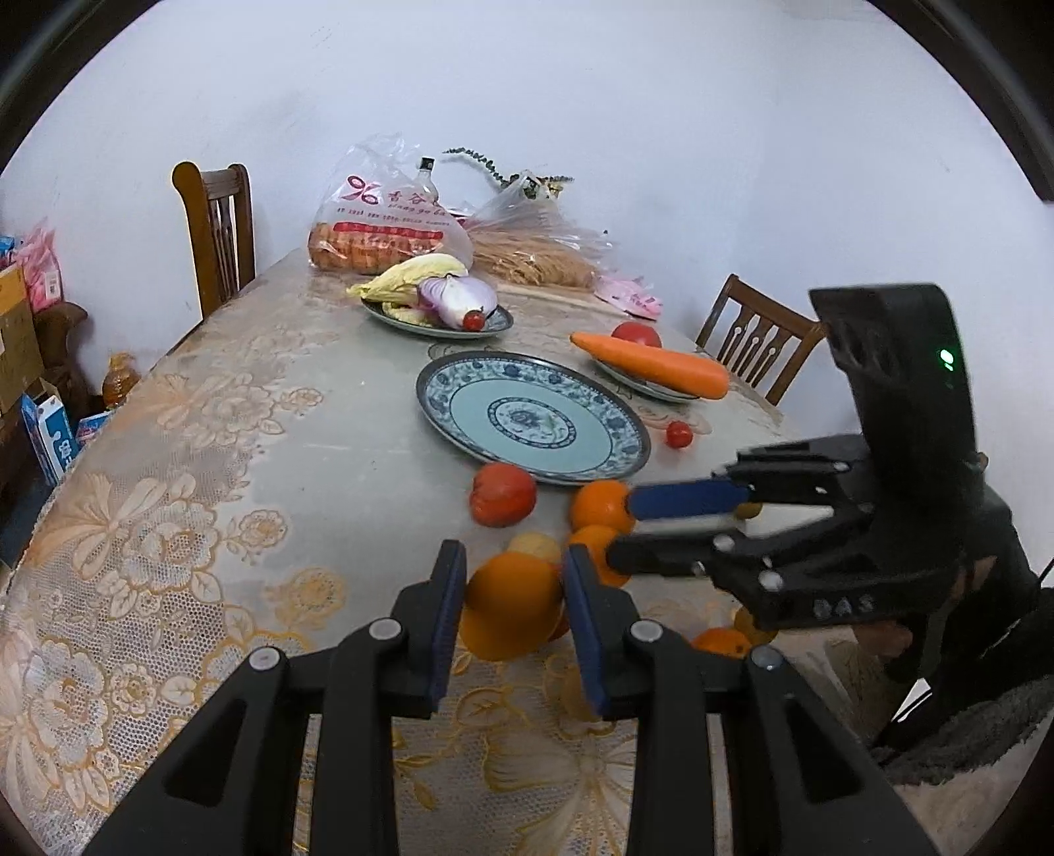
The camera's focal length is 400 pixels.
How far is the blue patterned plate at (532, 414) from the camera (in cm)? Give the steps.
Physical span ≈ 17.3 cm
Edges: (419, 374), (647, 459)
Span in the image = sqrt((647 - 419)^2 + (459 - 374)^2) = 243 px
Distance from the camera = focal length * physical span / span in the image = 400 * 17.3 / 243 = 28.5 cm
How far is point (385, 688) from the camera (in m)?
0.064
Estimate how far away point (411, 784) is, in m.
0.097
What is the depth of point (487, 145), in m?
0.951
